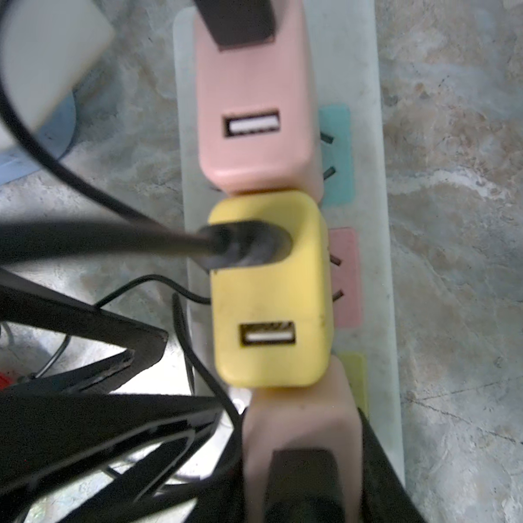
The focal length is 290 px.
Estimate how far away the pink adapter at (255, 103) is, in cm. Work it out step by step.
True size ≈ 2.5 cm
Opposite edges: (197, 108), (316, 99)
Size in the image = sqrt((316 - 197)^2 + (108 - 99)^2) = 119 px
Depth = focal length * true size / size in the image = 290 * 2.5 / 119 = 6.1 cm
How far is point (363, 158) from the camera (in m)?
0.11
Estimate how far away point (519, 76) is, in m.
0.14
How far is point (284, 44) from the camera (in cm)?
6.1
